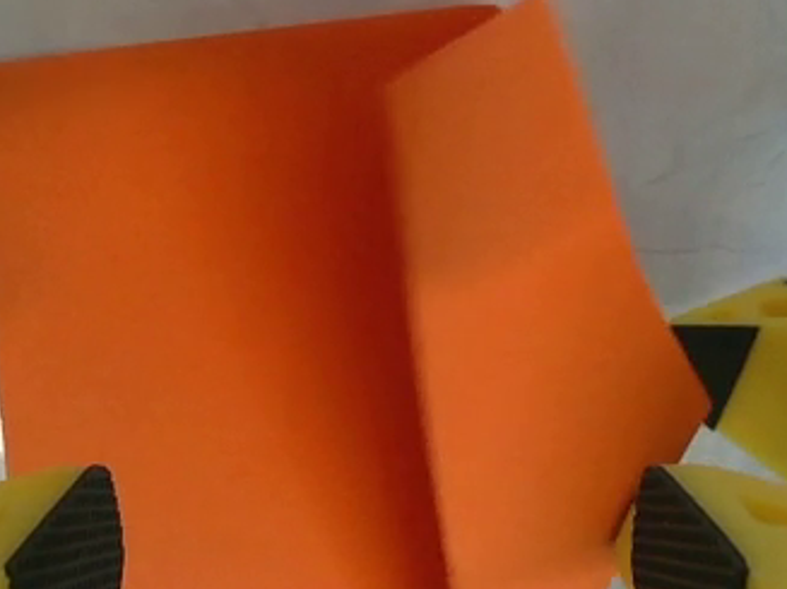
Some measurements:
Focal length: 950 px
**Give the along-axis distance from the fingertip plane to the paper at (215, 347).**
4.4 centimeters

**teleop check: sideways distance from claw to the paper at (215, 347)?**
Left by 2.3 centimeters

